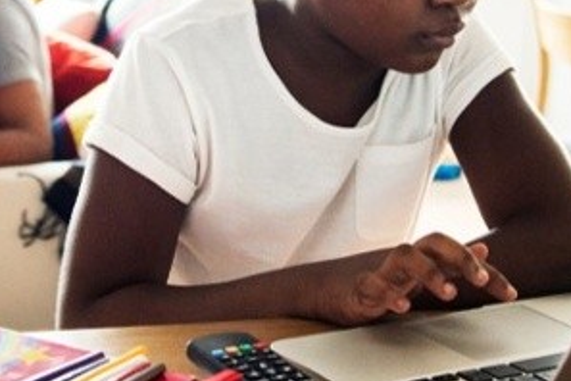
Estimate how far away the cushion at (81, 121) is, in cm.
227.7
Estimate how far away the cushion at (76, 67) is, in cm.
262.9
